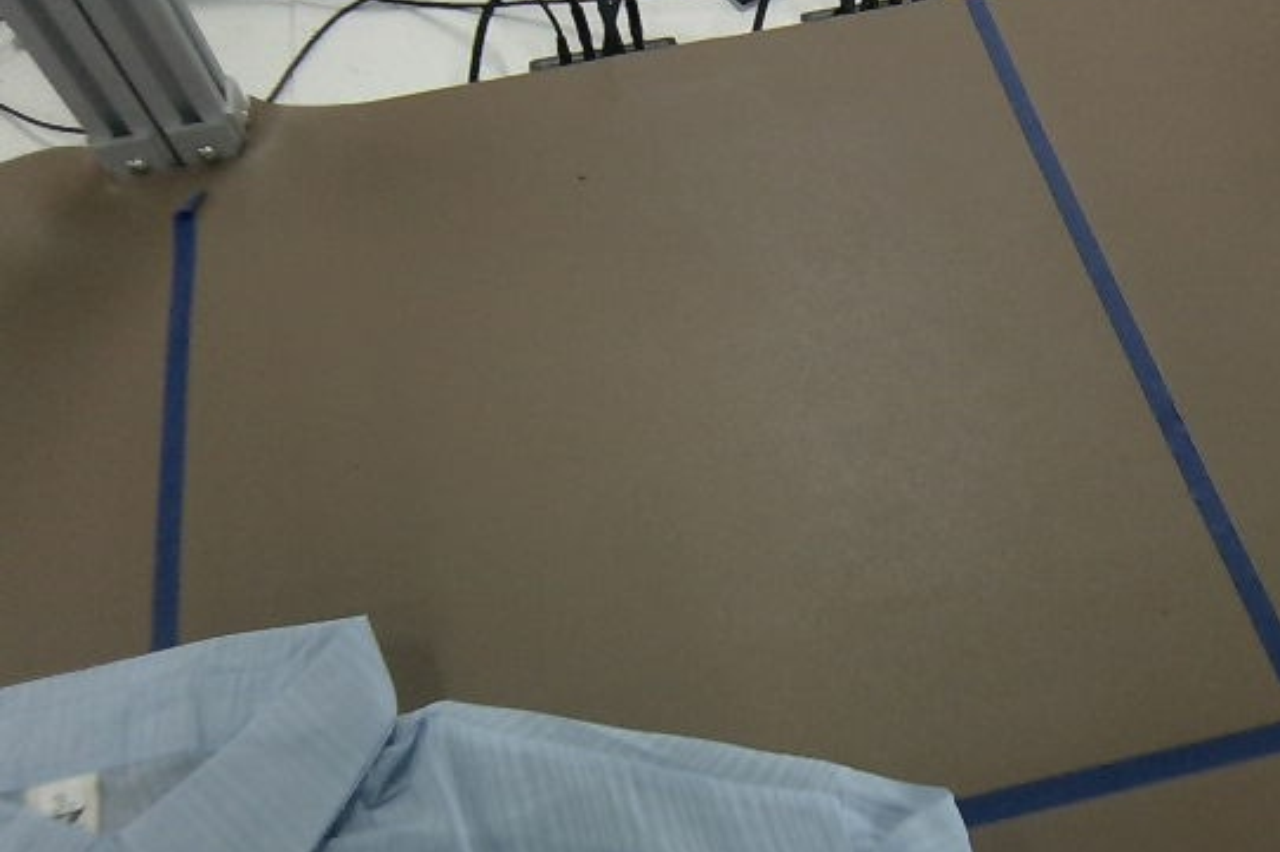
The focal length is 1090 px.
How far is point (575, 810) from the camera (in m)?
0.371
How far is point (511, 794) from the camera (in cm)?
37.4
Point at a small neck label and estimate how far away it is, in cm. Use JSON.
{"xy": [72, 798], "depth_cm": 37.9}
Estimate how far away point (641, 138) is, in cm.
52.8
